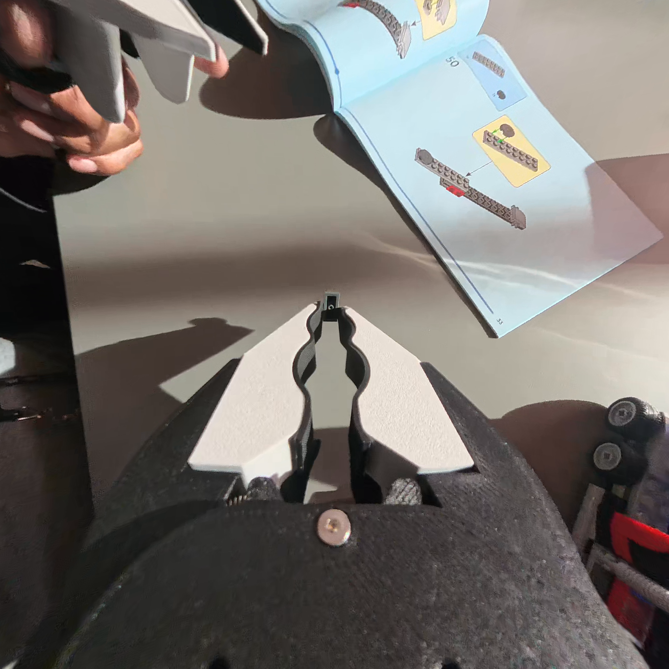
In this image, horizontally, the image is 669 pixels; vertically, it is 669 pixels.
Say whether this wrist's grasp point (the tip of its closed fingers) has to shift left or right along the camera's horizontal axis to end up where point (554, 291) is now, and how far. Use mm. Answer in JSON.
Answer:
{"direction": "right", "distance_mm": 138}

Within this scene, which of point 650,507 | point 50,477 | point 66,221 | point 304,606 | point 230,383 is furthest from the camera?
point 66,221

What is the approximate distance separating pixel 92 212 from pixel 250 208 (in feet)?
0.372

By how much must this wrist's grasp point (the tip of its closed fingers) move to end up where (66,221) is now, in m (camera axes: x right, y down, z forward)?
(-0.188, -0.066, 0.046)

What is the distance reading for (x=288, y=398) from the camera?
0.081m

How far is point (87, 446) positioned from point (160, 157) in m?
0.202

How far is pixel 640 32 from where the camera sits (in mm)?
209

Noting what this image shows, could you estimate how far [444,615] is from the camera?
41 mm

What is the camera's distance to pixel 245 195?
0.197 metres

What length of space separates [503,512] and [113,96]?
0.677 ft

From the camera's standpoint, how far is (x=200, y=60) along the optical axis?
0.159 metres

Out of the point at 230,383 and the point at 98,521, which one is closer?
the point at 98,521

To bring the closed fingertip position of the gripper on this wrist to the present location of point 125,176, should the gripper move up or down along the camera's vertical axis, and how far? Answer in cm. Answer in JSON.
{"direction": "up", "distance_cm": 10.0}

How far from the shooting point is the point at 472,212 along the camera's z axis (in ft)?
0.611

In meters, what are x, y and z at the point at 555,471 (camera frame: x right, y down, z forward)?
(0.122, 0.075, 0.154)

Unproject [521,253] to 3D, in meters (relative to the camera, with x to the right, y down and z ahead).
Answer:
(0.120, -0.052, 0.180)

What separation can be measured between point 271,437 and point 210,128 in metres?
0.240

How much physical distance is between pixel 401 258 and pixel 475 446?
13.8 cm

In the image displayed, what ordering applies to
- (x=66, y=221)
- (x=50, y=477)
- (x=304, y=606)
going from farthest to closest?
(x=66, y=221) → (x=50, y=477) → (x=304, y=606)

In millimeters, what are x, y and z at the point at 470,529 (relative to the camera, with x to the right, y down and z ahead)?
(25, 35, 51)

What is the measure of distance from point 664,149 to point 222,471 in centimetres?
32.0

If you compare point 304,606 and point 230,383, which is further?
point 230,383

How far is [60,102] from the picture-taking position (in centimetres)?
14.8

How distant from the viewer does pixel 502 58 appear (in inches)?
8.06

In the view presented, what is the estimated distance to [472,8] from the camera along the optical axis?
19.4 cm

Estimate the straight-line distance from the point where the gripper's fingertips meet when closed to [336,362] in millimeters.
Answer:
37
